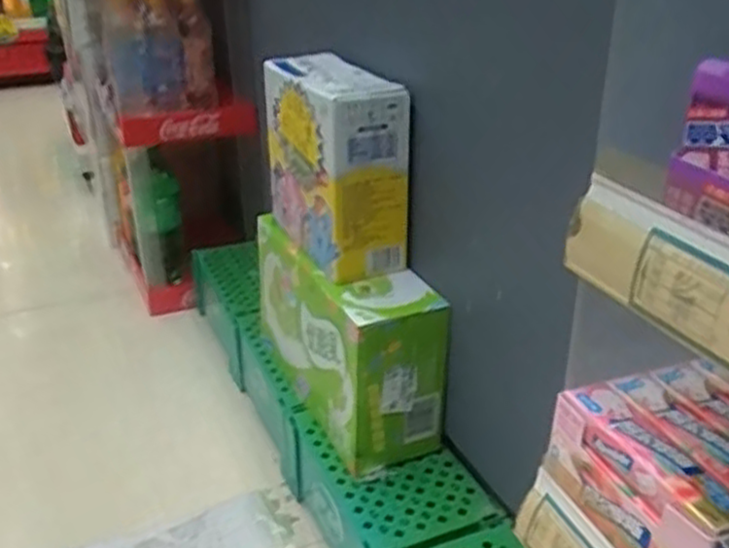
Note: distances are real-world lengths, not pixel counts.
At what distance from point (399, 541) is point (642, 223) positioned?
570 millimetres

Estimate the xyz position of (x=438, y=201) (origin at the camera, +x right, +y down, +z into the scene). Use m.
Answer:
(0.083, -0.080, 0.872)

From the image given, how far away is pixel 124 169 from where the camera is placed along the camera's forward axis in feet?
4.26

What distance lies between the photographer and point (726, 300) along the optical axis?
285mm

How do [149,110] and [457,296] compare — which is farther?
[149,110]

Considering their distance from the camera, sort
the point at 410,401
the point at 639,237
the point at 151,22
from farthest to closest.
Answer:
the point at 151,22
the point at 410,401
the point at 639,237

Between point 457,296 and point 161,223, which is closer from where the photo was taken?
point 457,296

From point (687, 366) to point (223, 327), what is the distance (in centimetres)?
89.6

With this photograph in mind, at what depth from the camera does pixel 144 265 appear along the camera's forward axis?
1.44 m

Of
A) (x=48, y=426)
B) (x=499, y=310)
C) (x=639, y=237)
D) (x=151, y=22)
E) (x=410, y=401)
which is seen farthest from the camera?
(x=151, y=22)

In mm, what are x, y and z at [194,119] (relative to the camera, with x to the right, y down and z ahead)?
(-281, -256, 1300)

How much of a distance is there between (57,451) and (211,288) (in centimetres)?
37.8

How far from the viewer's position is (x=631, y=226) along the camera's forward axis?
0.33 metres

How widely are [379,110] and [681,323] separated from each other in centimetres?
58.0

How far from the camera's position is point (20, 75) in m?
1.89

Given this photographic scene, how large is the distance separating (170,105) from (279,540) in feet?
2.33

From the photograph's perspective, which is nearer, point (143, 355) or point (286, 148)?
point (286, 148)

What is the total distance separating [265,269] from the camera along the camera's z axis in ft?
3.51

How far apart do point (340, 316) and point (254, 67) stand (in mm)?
617

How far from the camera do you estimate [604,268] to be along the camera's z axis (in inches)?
13.68

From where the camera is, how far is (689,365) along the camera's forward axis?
1.458 feet

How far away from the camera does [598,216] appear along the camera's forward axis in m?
0.35

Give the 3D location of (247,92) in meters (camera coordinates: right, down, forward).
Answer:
(-0.198, -0.306, 1.327)
